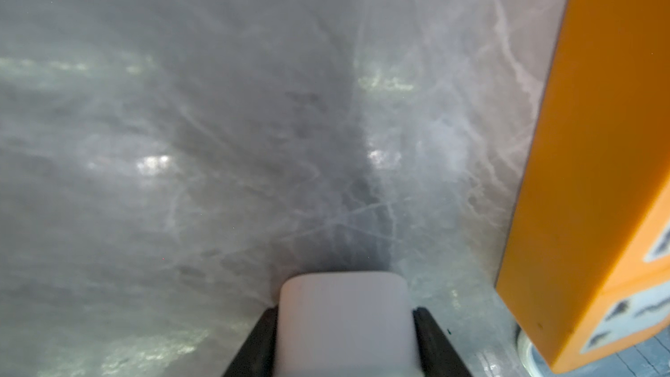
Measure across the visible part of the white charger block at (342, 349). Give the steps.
Physical size ~ 3.7 cm
Endpoints: (275, 349), (418, 349)
Size in the image = 418 - 275 = 143 px
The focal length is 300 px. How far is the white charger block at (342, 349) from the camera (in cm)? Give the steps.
Distance from the camera = focal length * physical size / size in the image = 300 * 3.7 / 143 = 7.8 cm
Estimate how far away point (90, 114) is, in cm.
5.4
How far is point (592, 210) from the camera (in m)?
0.07
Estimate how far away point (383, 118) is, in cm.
7.0
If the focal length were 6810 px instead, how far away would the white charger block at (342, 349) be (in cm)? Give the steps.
Distance from the camera = focal length * physical size / size in the image = 6810 * 3.7 / 143 = 176.2 cm
